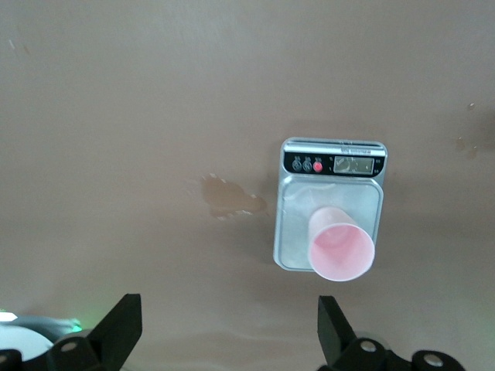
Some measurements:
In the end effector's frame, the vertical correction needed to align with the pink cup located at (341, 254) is 3.5 centimetres down.
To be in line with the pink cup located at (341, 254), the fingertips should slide 12.1 centimetres right.
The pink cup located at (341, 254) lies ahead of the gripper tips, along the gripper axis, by 19.5 centimetres.
